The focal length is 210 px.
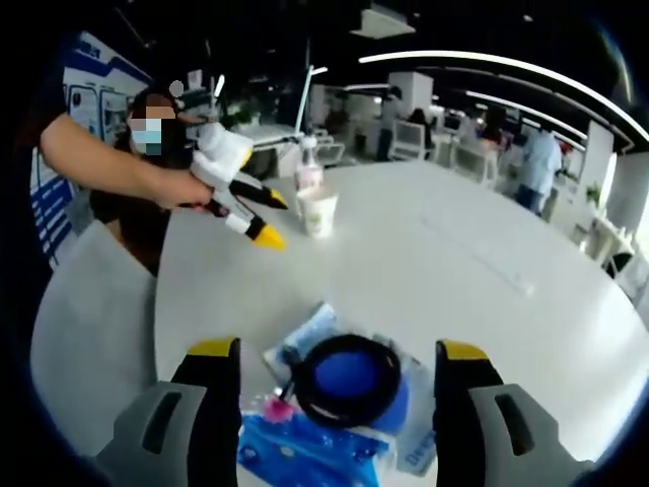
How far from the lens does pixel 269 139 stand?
0.592 m

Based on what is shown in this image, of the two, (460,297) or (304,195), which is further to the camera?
(304,195)

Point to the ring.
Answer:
[350, 380]

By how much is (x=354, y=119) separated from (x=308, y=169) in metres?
4.446

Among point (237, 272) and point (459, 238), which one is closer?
point (237, 272)

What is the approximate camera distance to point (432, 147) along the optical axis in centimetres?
251.7

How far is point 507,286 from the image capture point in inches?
11.84

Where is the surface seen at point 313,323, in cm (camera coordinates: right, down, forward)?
(-2.3, 8.7, 23.3)

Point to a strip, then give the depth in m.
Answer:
(497, 266), 0.346 m

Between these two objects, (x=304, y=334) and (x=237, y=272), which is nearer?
(x=304, y=334)

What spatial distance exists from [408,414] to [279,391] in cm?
13.4

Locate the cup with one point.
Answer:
(317, 213)

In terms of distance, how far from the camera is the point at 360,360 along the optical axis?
205mm

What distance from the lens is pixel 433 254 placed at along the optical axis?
0.376 meters

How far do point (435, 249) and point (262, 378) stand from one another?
0.366 meters

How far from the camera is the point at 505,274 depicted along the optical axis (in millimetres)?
325

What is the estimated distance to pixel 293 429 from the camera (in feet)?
0.466

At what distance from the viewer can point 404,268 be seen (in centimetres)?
34.6

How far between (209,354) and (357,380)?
0.156m

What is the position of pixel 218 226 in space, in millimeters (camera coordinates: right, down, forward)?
(-267, -45, 443)
